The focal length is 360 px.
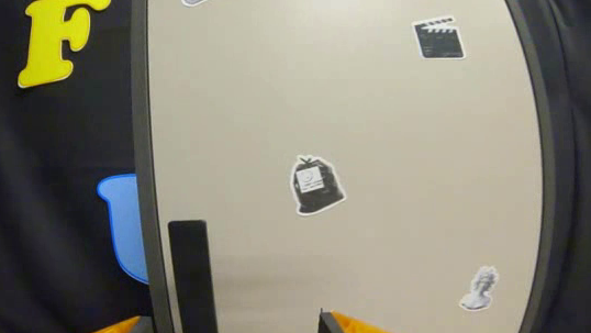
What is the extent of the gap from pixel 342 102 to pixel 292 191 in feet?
0.293

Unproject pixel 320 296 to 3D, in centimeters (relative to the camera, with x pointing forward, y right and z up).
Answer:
(28.4, 2.4, -12.4)

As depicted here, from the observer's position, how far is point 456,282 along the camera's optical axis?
10.92 inches

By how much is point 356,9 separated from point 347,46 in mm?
42

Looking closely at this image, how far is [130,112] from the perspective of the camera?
0.729 meters

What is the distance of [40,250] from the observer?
2.245 ft

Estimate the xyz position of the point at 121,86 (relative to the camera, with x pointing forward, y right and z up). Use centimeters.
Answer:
(73.0, -38.8, 21.3)

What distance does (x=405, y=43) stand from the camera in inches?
10.82

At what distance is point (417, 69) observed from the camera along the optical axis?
0.901ft

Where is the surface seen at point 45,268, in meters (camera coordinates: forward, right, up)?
(0.685, -0.593, -0.288)

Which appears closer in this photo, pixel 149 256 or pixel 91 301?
pixel 149 256

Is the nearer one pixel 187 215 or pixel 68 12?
pixel 187 215

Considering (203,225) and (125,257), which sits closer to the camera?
(203,225)

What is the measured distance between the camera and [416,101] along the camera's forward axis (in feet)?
0.904

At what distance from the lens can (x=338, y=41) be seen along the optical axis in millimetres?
278

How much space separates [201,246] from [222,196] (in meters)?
0.054

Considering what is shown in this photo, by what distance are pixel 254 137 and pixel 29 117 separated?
0.752 meters

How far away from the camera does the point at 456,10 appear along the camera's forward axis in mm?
271

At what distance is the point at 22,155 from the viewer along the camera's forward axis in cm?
69.8

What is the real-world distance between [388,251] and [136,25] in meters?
0.320

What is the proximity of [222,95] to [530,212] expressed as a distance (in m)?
0.294
